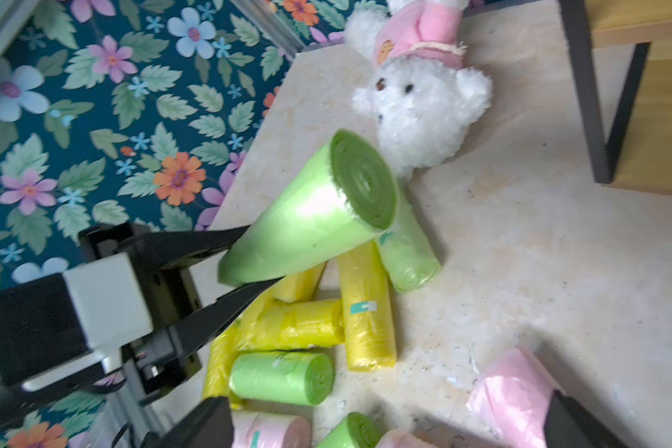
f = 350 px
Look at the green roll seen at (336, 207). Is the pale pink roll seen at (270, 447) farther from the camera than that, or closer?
Farther

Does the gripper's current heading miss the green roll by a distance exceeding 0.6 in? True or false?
True

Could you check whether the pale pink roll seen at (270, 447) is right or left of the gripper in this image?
Left

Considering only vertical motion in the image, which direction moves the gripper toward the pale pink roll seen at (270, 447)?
Down

